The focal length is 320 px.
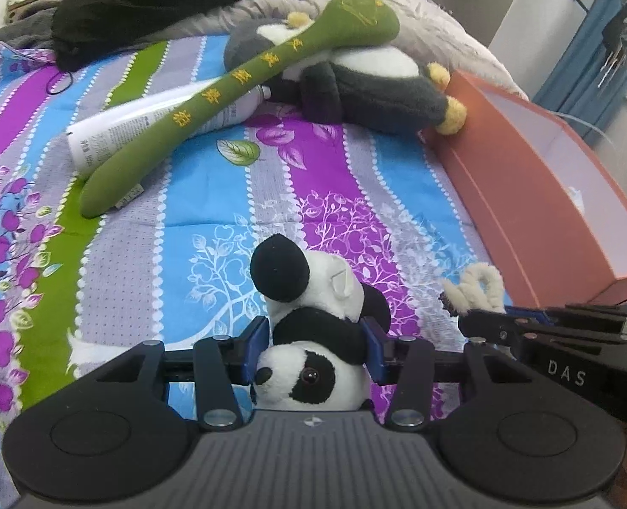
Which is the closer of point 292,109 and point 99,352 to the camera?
point 99,352

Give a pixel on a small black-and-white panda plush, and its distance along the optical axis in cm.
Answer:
(315, 318), 13.8 cm

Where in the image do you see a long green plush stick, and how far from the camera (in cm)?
(211,96), 26.4 cm

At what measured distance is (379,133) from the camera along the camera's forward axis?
1.267 ft

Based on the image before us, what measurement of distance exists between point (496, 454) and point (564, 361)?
0.089m

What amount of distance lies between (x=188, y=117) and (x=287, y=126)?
129 millimetres

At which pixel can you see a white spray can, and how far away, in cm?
(117, 130), 24.0 cm

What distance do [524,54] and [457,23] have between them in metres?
0.969

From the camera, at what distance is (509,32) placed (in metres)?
1.326

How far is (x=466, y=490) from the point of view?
1.48 inches

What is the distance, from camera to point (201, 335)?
204mm

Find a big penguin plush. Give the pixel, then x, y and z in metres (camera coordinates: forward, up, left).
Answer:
[366, 89], at (0.329, 0.191, -0.062)

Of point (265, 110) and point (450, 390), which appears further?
point (265, 110)

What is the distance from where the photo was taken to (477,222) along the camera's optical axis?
342mm

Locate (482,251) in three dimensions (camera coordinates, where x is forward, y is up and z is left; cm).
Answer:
(32.3, 0.3, -19.0)

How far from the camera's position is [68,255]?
196 mm

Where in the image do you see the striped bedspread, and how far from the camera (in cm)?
(214,237), 25.1 cm

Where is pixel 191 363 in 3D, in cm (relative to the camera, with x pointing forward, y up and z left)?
(9.0, -3.4, 3.8)

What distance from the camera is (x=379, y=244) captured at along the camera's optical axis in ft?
0.928

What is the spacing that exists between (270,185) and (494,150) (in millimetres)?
255

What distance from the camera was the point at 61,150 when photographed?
0.803 feet

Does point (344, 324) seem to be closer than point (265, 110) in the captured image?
Yes
